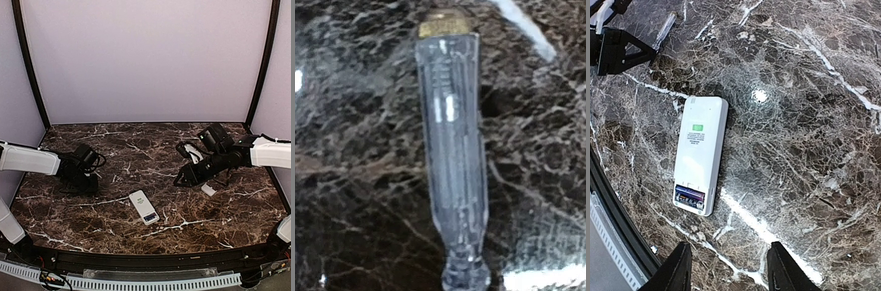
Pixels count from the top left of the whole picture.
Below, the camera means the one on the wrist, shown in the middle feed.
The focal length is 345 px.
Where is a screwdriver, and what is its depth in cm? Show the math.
Pixel: (451, 153)
Opposite edges: (429, 192), (487, 189)
Size in pixels = √((487 − 429)² + (192 − 189)²) = 58 px
True size ≈ 1.5 cm
Distance = focal length × true size / size in pixels = 345 × 1.5 / 58 = 8.9 cm
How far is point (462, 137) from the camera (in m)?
0.083
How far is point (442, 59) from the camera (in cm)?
8.1
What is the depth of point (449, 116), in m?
0.082
